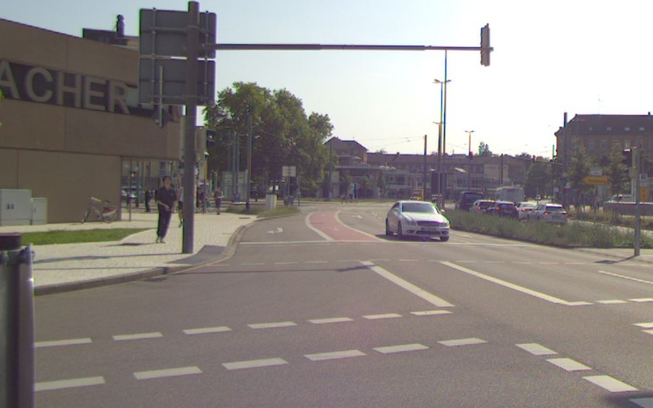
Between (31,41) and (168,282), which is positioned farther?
(31,41)

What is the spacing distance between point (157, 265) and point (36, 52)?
19290mm

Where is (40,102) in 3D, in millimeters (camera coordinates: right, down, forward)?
(-11127, -3921, 30337)

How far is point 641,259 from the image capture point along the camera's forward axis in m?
16.4

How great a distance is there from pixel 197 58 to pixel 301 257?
642 centimetres

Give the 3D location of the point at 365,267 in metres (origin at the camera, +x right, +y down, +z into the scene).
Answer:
(0.77, 1.15, 13.36)

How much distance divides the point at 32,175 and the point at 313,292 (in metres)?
23.1

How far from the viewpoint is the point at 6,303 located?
974cm

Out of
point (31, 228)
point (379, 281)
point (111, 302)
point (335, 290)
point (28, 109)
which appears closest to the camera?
point (111, 302)

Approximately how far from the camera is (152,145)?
35253 millimetres

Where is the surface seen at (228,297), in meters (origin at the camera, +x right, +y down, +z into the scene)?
(-1.25, 1.18, 9.75)

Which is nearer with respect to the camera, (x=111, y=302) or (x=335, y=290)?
(x=111, y=302)

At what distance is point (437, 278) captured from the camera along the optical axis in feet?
37.7

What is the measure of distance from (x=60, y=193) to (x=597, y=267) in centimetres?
2373

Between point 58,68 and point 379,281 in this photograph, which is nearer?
point 379,281

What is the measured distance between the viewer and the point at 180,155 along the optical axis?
18694mm

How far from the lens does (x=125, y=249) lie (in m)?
17.5

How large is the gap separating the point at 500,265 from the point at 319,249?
525 centimetres

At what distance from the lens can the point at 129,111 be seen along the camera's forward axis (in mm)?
34132

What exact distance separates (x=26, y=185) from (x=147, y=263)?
1803 cm

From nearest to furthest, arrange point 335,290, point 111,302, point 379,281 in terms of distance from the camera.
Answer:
point 111,302 < point 335,290 < point 379,281

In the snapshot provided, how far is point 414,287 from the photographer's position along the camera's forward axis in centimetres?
1062

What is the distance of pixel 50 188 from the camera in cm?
3078
